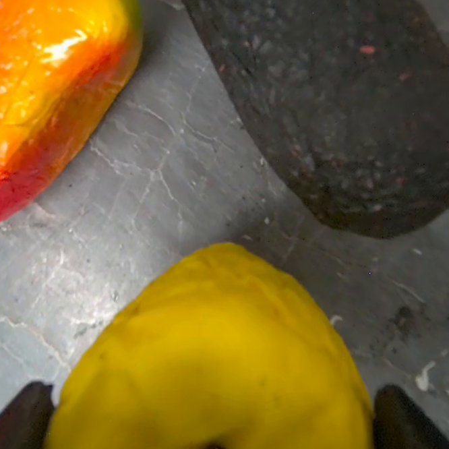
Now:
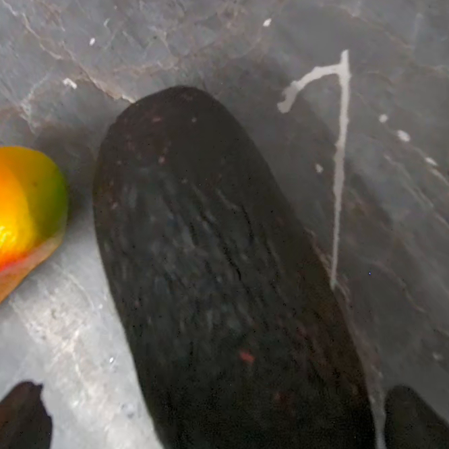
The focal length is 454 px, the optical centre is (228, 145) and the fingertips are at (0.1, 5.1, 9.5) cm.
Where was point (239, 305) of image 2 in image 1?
[351, 6]
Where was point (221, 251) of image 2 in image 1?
out of view
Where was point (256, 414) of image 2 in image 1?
[386, 97]
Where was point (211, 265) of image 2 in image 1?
out of view
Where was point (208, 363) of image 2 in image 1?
[330, 69]
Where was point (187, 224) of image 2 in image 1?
out of view
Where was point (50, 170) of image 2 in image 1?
out of view
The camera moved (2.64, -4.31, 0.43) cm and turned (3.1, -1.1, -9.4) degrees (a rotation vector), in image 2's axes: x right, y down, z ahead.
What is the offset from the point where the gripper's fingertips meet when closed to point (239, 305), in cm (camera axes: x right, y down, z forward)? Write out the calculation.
Same point in image 1: (351, 6)
Lens distortion: small
Without the rotation = (351, 6) rotated by (-3.1, 1.1, 9.4) degrees = (378, 54)
Shift in y = 54 - 305 = -251 px
Pixels from centre = 54 - 145 = -91 px
Depth = (focal length · move down - pixels from centre · move ahead) / shift = (454 · (-4.31) - (-91) · 0.43) / (-251) = (-1956.74 - (-39.13)) / (-251) = -1917.61 / (-251) = 7.6 cm
Right of the camera ≈ 0.2 cm
Down from the camera ≈ 2.5 cm
From the fingertips = (right, down, depth) - fingertips = (0.2, 2.5, 7.6) - (0.1, 5.1, 9.5) = (0.1, -2.6, -1.9) cm
If I closed now, would that point be between the fingertips? no
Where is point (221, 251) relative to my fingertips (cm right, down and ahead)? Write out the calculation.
Same point in image 1: out of view, so can't triangulate
Depth by eye ≈ 8.7 cm
Right of the camera = (x - centre x) · depth / focal length = (221 - 228) · 8.7 / 454 = -0.1 cm
Down from the camera = (y - centre y) · depth / focal length = (251 - 145) · 8.7 / 454 = 2.0 cm
From the fingertips = (right, down, depth) - fingertips = (-0.1, 2.0, 8.7) - (0.1, 5.1, 9.5) = (-0.2, -3.1, -0.8) cm
If I closed now, would that point be between the fingertips? no
